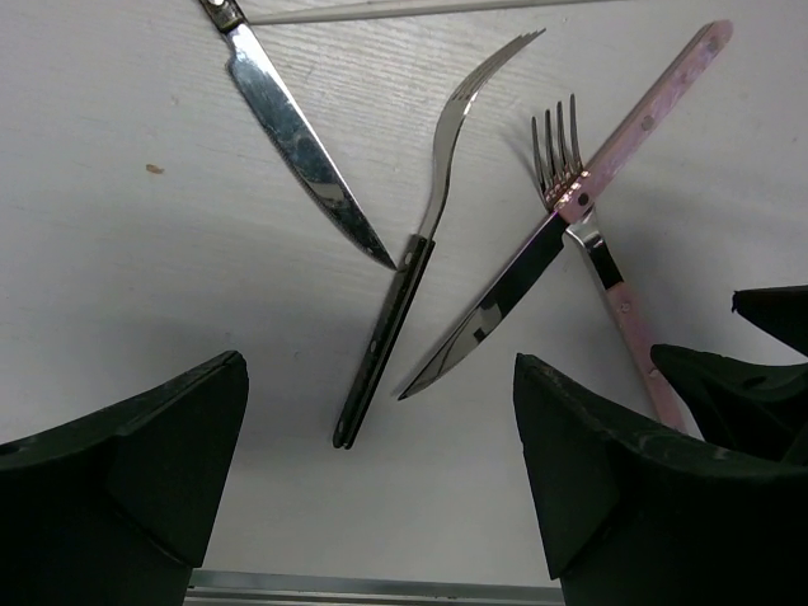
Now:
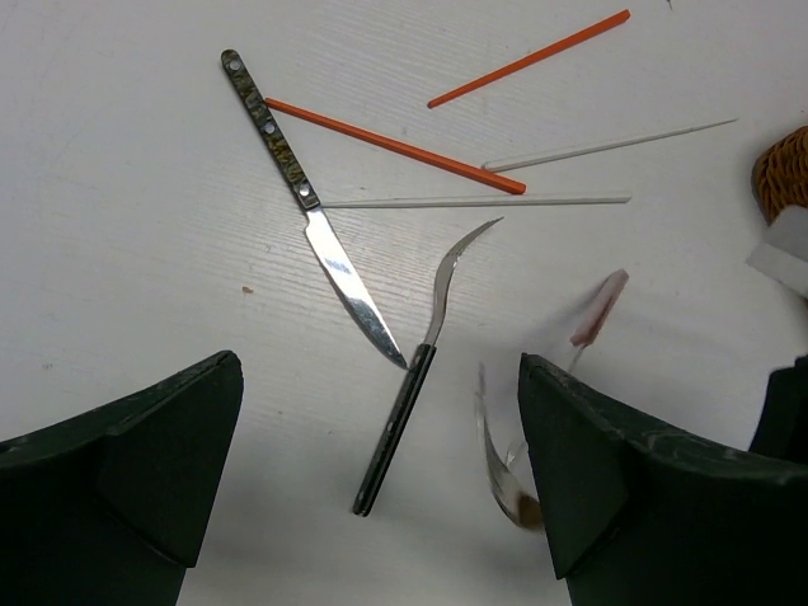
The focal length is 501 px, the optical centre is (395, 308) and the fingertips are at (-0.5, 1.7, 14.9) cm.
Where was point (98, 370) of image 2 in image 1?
out of view
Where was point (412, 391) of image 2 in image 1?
[401, 304]
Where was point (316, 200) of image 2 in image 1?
[238, 11]
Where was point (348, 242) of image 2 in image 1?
[299, 82]
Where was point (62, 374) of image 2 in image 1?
out of view
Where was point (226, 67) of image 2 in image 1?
out of view
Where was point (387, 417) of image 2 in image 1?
[370, 333]
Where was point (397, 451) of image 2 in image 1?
[383, 376]
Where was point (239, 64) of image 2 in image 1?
out of view
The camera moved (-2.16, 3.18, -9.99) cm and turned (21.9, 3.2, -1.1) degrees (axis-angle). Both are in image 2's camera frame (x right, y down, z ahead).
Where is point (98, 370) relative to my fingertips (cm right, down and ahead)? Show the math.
Same point in image 1: out of view, so can't triangulate
Depth ≈ 29.1 cm
Right of the camera ≈ -17.5 cm
Down from the camera ≈ 3.6 cm
Offset = (right, down, depth) - fingertips = (-17.5, 3.6, 29.1) - (-0.5, 1.7, 14.9) = (-17.0, 1.9, 14.2) cm
Between the fingers? no
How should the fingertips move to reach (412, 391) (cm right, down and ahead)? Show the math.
Same point in image 1: (401, 304)
Lens distortion: small
Without the rotation = (401, 304) rotated by (-21.9, -3.2, 1.1) degrees = (370, 505)
Shift in y = 505 - 391 = 114 px
Pixels from centre = 505 - 308 = 197 px
Depth = (focal length × move down - pixels from centre × move ahead) / shift = (501 × 3.18 - 197 × (-9.99)) / 114 = (1593.18 - (-1968.03)) / 114 = 3561.21 / 114 = 31.2 cm
Right of the camera = (x - centre x) × depth / focal length = (412 - 395) × 31.2 / 501 = 1.1 cm
Down from the camera = (y - centre y) × depth / focal length = (391 - 308) × 31.2 / 501 = 5.2 cm
Offset = (right, down, depth) - fingertips = (1.1, 5.2, 31.2) - (-0.5, 1.7, 14.9) = (1.6, 3.5, 16.3) cm
Between the fingers? no
